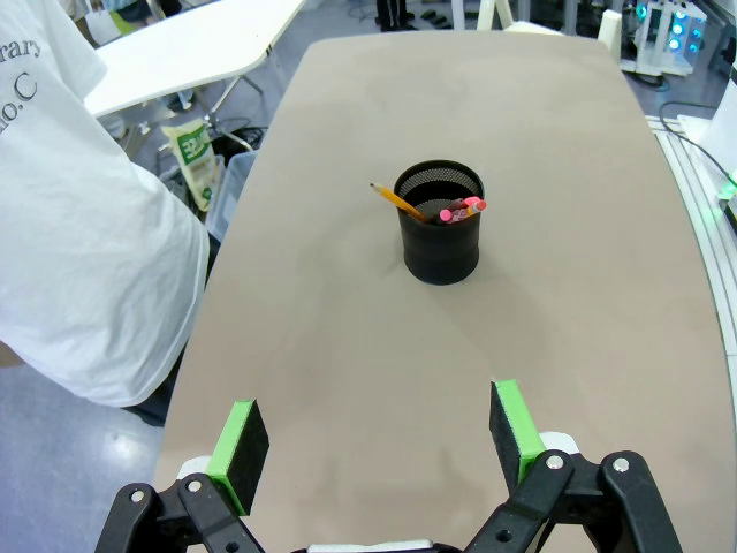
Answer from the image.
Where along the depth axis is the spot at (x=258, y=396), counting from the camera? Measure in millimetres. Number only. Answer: 405
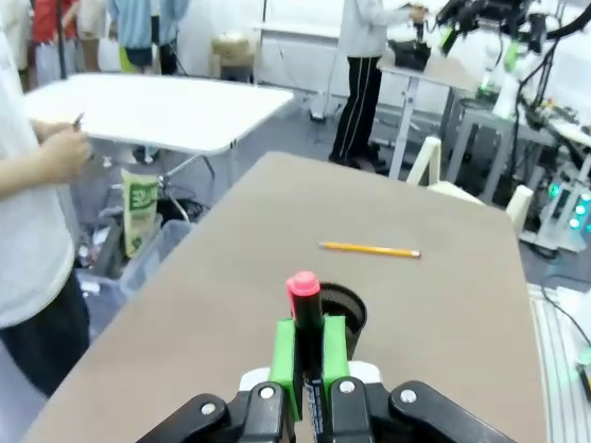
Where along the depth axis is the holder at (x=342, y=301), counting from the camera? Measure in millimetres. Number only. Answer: 438
